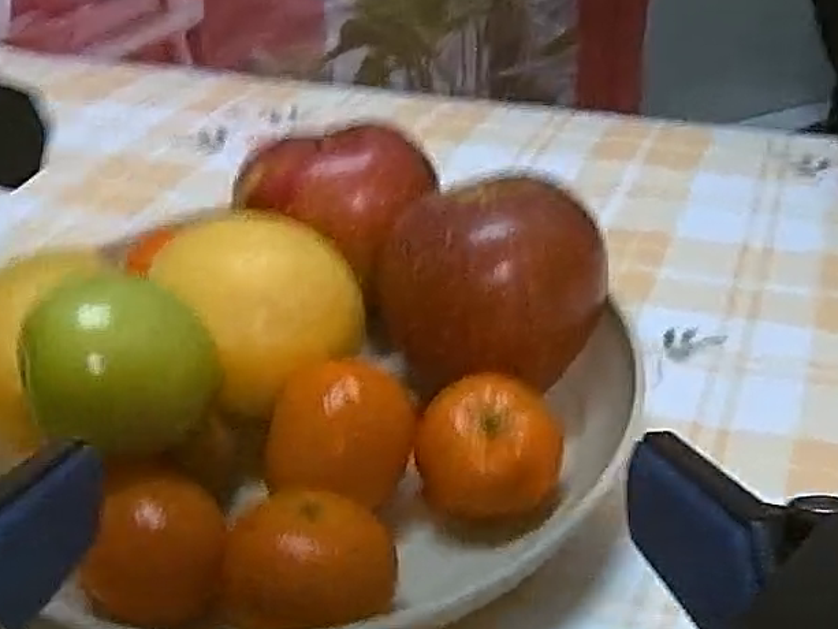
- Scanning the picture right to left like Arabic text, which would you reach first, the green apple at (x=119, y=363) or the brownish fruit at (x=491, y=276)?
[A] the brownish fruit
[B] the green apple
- A
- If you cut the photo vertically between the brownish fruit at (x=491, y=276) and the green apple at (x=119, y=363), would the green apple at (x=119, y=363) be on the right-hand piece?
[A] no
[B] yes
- A
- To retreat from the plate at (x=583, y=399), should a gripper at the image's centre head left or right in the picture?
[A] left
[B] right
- A
